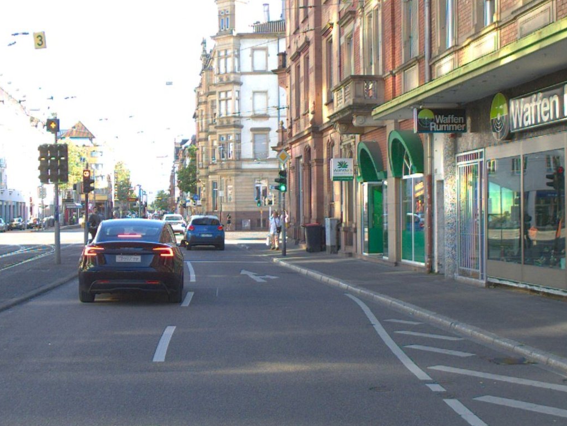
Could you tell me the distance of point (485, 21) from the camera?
63.3ft

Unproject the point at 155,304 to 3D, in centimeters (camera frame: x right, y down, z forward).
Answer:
(-226, 153, 1554)

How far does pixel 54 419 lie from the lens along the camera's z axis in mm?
6689

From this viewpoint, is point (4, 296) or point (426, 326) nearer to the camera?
point (426, 326)

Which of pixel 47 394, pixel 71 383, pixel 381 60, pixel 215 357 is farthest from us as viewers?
pixel 381 60

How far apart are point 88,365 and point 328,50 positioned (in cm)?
2793

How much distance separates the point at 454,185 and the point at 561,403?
1277cm

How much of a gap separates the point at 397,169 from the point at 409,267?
267 centimetres

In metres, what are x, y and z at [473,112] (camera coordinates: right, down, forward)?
(3.98, -2.02, 18.91)

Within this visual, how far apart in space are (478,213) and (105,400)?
13.8 metres

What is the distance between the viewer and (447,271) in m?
22.3

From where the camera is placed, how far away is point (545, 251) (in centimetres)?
1764

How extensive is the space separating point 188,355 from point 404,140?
14.5m

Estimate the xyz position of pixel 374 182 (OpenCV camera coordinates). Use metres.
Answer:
(2.91, -0.92, 28.75)

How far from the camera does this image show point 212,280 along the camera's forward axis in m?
21.5

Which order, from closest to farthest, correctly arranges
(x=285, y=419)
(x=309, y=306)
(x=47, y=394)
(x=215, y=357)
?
(x=285, y=419) → (x=47, y=394) → (x=215, y=357) → (x=309, y=306)

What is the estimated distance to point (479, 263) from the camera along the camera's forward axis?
19.1 metres

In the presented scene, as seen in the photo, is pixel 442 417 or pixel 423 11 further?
pixel 423 11

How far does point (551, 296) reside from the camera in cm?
1591

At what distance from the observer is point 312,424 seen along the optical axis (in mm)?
6735

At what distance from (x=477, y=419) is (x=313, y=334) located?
4.87m

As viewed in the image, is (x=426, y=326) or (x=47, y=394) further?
(x=426, y=326)

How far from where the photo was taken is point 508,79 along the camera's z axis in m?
15.8
